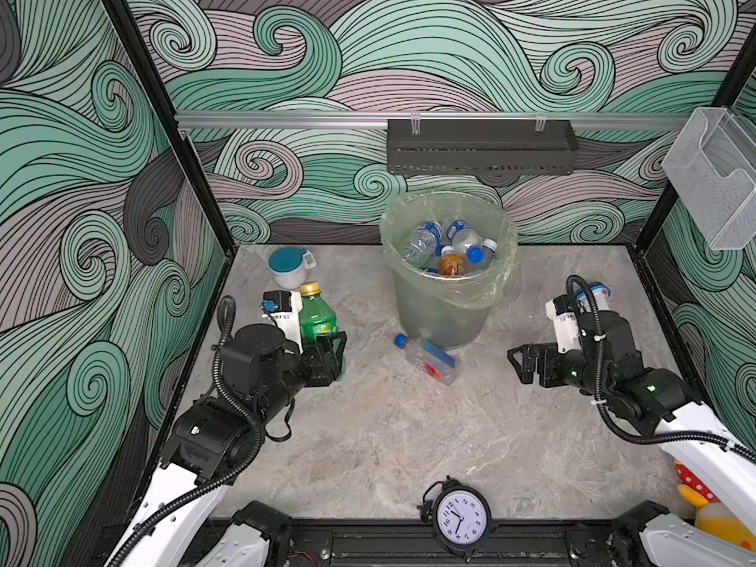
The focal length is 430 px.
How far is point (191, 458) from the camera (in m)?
0.452
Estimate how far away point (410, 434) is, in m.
0.889
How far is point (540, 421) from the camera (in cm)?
90.7
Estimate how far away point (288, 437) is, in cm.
56.1
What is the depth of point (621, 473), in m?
0.843
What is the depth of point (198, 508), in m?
0.439
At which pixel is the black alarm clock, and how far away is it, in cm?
(462, 518), 76.3 cm
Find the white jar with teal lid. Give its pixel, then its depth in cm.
(289, 265), 109.5 cm
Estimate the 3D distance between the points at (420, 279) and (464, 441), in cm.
35.1
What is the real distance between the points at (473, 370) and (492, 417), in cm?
11.5
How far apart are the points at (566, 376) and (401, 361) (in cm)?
42.5
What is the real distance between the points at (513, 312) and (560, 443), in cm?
32.7
